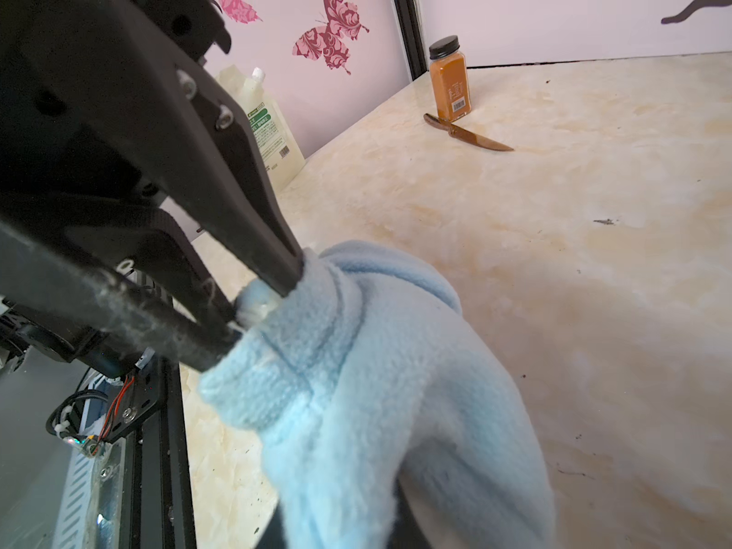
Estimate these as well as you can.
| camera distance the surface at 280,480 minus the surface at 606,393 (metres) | -0.143 |
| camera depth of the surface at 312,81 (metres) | 0.657 |
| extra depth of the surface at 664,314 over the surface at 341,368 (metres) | 0.153 |
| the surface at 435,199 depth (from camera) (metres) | 0.396 |
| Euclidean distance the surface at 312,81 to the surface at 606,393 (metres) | 0.702 |
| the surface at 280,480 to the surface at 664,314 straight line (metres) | 0.268 |
